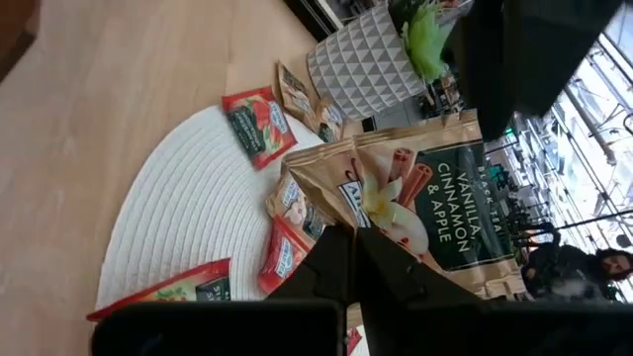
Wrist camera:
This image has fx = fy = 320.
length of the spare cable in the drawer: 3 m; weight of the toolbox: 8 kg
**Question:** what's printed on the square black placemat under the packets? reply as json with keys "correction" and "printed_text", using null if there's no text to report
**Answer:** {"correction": "the placemat is round and white, with a ribbed texture, not square and black", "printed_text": null}

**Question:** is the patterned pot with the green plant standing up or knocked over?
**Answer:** The pot is standing upright on the table.

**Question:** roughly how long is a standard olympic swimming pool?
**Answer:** about 50 metres

**Question:** ok so the spot at x=200, y=131 and the spot at x=556, y=311, which one is further away from the camera in this shot
**Answer:** That would be the spot at x=200, y=131.

**Question:** In terms of depth, which comes first from the camera: the spot at x=324, y=118 or the spot at x=183, y=20?
**Answer:** The nearer one is the spot at x=183, y=20.

**Question:** Estimate the distance from the camera to the spot at x=421, y=199.
**Answer:** The depth is 11.2cm.

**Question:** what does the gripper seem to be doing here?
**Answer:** picking up or moving a sachet

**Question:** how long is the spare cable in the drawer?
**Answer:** The spare cable is 3 m long.

